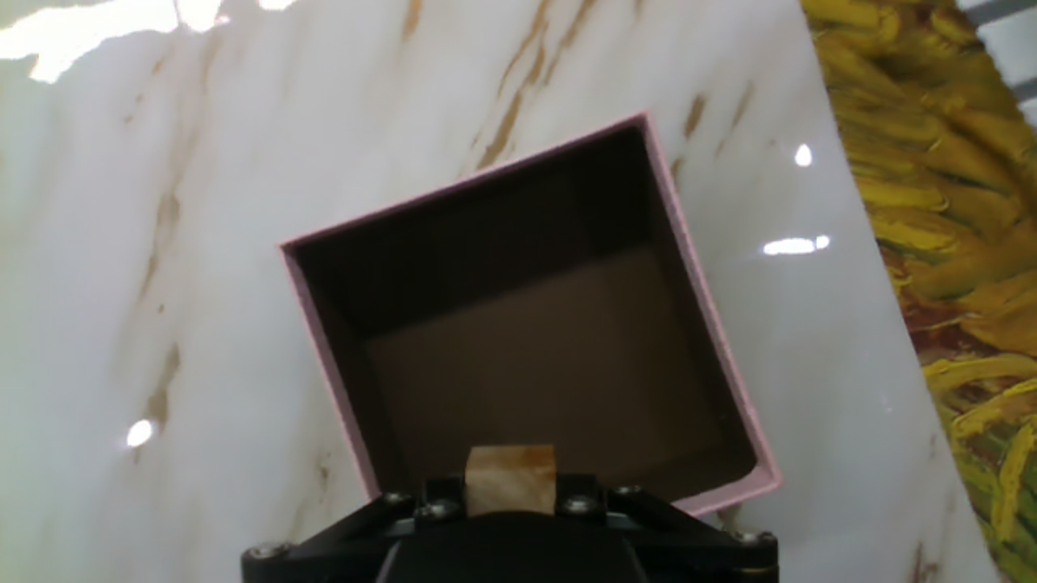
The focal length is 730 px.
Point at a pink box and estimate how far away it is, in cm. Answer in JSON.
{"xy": [509, 308], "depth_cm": 33.4}
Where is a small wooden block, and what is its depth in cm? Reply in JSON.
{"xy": [498, 472], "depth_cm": 14.6}
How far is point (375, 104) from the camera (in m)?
0.34
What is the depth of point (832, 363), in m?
0.34
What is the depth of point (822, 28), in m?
0.33
